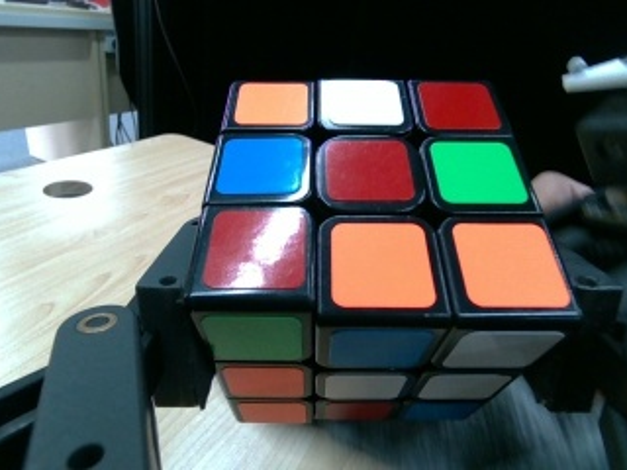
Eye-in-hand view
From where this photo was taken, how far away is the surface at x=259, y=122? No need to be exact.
9 cm.
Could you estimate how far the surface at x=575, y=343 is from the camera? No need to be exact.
8 cm.
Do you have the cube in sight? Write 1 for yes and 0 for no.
1
